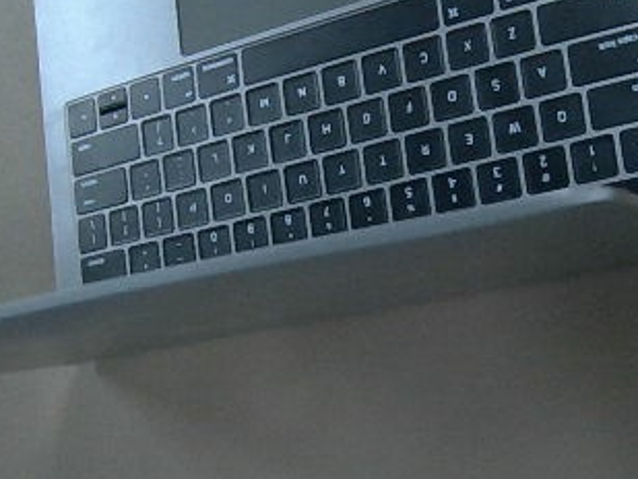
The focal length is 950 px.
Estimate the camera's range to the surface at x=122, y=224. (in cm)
45.7 centimeters

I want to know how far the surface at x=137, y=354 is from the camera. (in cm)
45.2 centimeters

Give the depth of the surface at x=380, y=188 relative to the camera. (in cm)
39.1 centimeters

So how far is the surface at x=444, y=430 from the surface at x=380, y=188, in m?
0.101 meters

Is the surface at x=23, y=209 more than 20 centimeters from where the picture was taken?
yep

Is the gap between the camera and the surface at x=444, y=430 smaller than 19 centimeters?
nope

